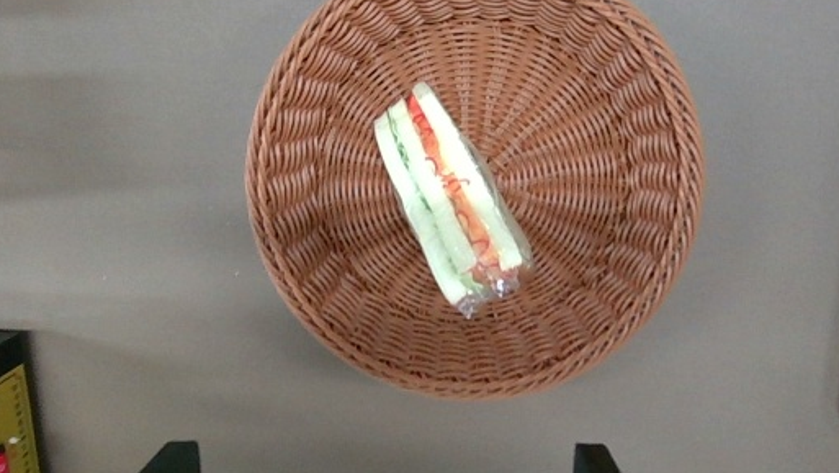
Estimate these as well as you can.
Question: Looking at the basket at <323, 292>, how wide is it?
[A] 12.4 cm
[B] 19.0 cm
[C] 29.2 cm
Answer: C

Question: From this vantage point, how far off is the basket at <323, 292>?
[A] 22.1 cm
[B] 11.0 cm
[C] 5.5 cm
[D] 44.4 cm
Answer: D

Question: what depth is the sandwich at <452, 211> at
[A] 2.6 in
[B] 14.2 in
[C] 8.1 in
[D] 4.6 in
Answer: B

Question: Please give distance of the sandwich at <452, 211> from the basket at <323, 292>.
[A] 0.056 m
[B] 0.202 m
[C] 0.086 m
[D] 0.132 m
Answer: D

